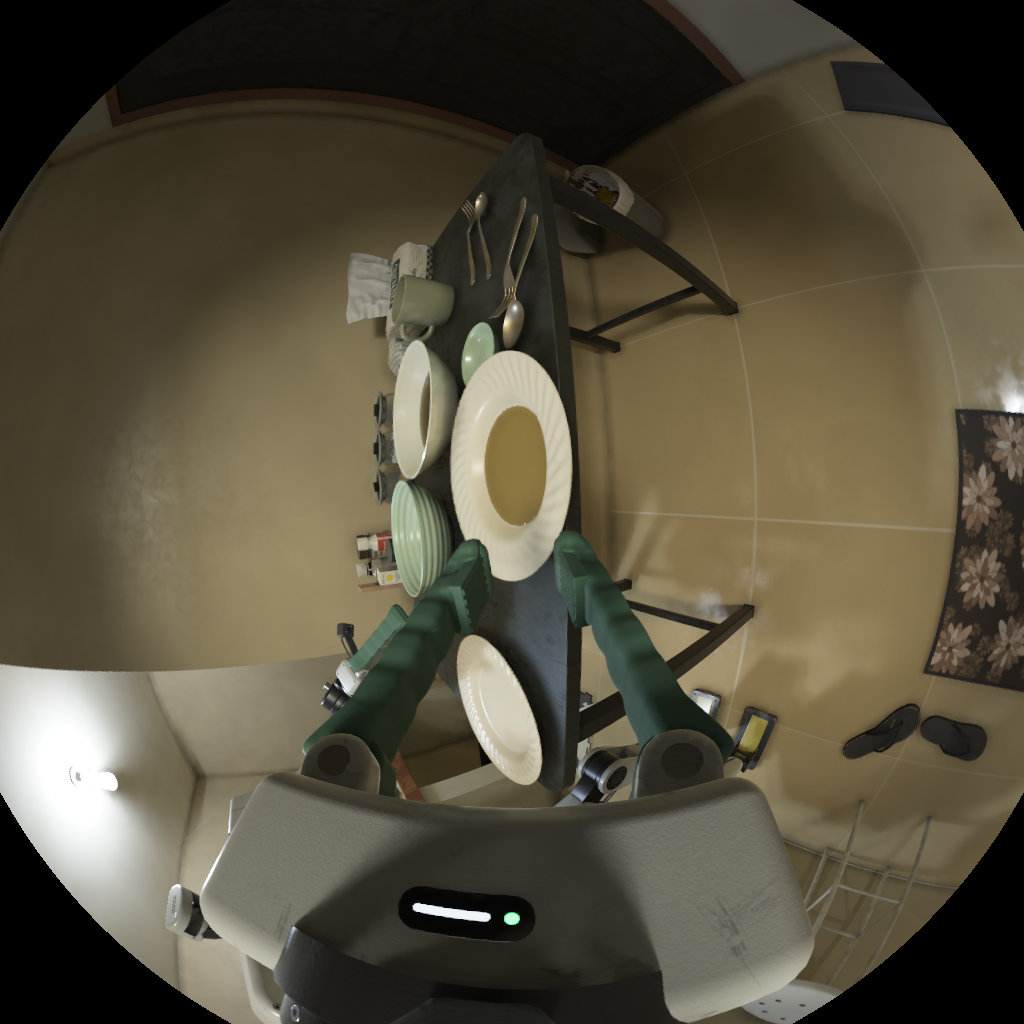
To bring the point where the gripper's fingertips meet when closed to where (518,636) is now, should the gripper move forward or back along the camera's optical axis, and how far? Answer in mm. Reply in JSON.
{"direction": "forward", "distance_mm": 259}

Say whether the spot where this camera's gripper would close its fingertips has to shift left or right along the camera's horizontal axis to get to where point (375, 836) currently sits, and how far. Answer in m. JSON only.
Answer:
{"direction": "left", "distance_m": 0.028}

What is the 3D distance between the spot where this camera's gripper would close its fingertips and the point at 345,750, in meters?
0.124

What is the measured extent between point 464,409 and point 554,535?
0.231m

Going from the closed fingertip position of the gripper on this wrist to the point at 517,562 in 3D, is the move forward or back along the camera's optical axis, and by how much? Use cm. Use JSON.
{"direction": "forward", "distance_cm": 18.7}

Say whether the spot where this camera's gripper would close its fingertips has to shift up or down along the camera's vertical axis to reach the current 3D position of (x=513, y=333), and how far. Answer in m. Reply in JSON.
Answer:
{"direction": "up", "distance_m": 0.238}

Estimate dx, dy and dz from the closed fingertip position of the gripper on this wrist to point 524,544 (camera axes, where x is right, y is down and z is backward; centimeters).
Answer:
(0.7, 0.6, -17.9)

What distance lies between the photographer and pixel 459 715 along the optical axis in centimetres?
245.4

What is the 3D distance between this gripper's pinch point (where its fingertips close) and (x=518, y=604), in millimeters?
268

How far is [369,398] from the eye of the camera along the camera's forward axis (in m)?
0.805

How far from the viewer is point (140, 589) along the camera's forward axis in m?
0.492

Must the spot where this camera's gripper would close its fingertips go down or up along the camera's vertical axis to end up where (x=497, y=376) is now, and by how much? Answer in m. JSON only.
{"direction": "up", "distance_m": 0.178}

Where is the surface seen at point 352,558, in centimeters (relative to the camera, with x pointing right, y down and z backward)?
(-39.3, 11.5, -80.1)

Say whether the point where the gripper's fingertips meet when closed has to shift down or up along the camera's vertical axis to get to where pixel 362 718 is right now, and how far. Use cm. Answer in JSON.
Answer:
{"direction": "down", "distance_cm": 2.8}

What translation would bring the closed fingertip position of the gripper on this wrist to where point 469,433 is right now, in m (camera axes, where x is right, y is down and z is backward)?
(-0.061, -0.129, -0.273)

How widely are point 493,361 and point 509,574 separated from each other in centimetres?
23.8

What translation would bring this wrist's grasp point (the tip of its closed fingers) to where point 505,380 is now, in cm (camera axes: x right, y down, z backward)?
(-1.3, -16.8, -18.5)

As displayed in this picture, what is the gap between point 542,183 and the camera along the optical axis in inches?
12.30

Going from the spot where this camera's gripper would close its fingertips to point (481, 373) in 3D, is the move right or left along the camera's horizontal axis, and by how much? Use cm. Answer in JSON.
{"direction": "left", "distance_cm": 4.2}

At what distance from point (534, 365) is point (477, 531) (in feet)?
0.721
